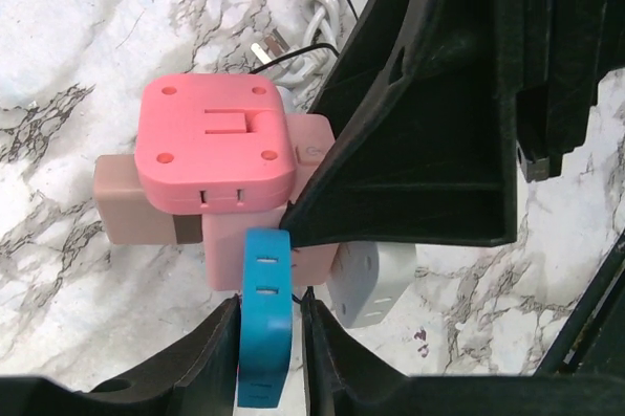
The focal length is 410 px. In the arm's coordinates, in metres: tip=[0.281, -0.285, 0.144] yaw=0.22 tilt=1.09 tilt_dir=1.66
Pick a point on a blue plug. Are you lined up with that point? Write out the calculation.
Blue plug: at (266, 267)
Where the gripper would land if it went straight down: (274, 308)
Error right in the image ≈ -0.005 m
Error up in the image ≈ 0.012 m
Image right, in the arm's axes = (cos(yaw), sin(yaw)) = (cos(0.22), sin(0.22)) = (0.976, 0.218)
Image up, in the arm's axes = (-sin(yaw), cos(yaw)) = (-0.218, 0.976)
Move = error right * image right + error up * image up = -0.005 * (0.976, 0.218) + 0.012 * (-0.218, 0.976) = (-0.007, 0.011) m
Target = tip + move = (0.281, -0.285) + (-0.007, 0.011) = (0.274, -0.274) m
Length of the move = sqrt((-0.007)^2 + 0.011^2) = 0.013 m
Lined up (within 0.02 m)? 0.013 < 0.02, so yes
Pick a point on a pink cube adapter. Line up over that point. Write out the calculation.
Pink cube adapter: at (217, 126)
Where the gripper would land if it went straight down: (274, 308)
Error right in the image ≈ -0.023 m
Error up in the image ≈ 0.067 m
Image right, in the arm's axes = (cos(yaw), sin(yaw)) = (cos(0.22), sin(0.22)) = (0.976, 0.218)
Image up, in the arm's axes = (-sin(yaw), cos(yaw)) = (-0.218, 0.976)
Move = error right * image right + error up * image up = -0.023 * (0.976, 0.218) + 0.067 * (-0.218, 0.976) = (-0.037, 0.060) m
Target = tip + move = (0.281, -0.285) + (-0.037, 0.060) = (0.244, -0.225) m
Length of the move = sqrt((-0.037)^2 + 0.060^2) = 0.070 m
Lined up already (within 0.02 m)? 0.070 >= 0.02, so no
